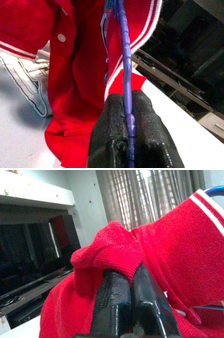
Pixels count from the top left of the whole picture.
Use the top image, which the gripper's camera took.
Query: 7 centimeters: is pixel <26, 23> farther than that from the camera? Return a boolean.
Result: true
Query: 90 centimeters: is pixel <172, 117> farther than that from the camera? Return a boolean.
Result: false
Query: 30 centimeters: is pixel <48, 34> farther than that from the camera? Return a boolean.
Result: false
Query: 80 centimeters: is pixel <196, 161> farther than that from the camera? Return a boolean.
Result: false
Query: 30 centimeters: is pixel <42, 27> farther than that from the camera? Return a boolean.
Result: false
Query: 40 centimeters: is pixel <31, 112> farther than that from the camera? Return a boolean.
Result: false
